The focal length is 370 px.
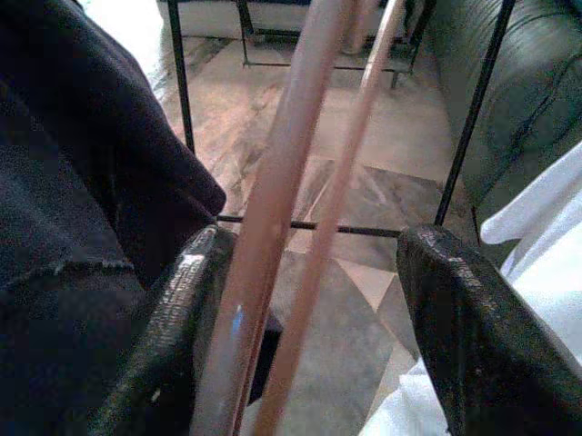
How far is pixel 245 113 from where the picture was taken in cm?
107.0

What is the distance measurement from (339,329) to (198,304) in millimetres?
720

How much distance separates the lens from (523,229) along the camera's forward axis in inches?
19.17

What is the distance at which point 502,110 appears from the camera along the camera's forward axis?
0.63 m

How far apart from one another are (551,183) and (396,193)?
0.49 meters

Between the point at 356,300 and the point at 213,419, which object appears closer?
the point at 213,419

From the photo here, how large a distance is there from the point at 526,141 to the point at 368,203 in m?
0.37

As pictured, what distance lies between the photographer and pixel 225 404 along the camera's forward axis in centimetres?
6.2

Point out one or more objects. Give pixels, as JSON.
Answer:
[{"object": "pink hanger", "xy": [291, 181]}]

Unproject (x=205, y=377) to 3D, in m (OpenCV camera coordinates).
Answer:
(-0.015, 0.028, 0.063)

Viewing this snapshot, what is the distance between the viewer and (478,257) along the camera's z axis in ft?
0.24

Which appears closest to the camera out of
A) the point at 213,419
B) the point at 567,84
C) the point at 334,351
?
the point at 213,419

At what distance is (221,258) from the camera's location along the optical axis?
7.7 centimetres

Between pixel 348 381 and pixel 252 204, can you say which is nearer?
pixel 252 204

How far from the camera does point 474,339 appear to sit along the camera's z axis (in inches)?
2.47

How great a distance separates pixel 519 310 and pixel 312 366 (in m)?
0.70

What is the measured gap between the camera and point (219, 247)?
0.262 ft

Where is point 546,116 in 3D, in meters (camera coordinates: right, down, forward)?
(0.387, -0.147, 0.560)
